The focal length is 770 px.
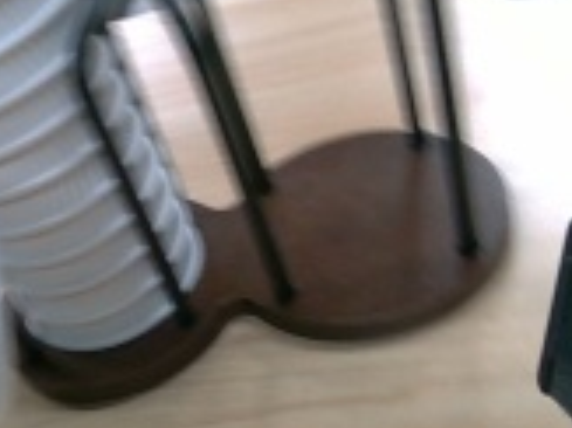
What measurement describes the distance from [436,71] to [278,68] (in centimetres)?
20.4

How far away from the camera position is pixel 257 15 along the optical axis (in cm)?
48.8

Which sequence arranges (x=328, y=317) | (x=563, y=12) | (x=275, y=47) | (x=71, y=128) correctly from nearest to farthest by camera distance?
(x=71, y=128) < (x=328, y=317) < (x=563, y=12) < (x=275, y=47)

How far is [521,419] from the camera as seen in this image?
0.24m

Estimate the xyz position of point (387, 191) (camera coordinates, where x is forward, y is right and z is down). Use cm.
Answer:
(31.4, 3.7, -0.9)

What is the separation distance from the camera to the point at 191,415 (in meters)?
0.27

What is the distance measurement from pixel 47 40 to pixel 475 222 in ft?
0.54

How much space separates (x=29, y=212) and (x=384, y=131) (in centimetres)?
16.4

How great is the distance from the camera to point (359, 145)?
1.119ft

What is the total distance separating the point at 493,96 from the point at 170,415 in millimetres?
201

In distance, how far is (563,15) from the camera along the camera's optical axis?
0.40 m

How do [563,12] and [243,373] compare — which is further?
[563,12]

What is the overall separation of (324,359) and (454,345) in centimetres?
4.2

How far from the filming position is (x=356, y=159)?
33.4 cm

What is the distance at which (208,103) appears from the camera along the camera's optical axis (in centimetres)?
22.8

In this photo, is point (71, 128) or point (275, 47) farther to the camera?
point (275, 47)

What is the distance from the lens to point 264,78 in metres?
0.43

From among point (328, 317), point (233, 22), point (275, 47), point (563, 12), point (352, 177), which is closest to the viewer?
point (328, 317)

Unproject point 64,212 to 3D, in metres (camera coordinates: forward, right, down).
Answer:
(0.246, -0.073, 0.000)

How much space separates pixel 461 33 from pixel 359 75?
0.05m

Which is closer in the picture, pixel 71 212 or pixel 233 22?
pixel 71 212

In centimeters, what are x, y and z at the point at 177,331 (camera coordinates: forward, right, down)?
(28.6, -4.1, 4.4)

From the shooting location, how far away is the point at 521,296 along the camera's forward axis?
27.8 cm
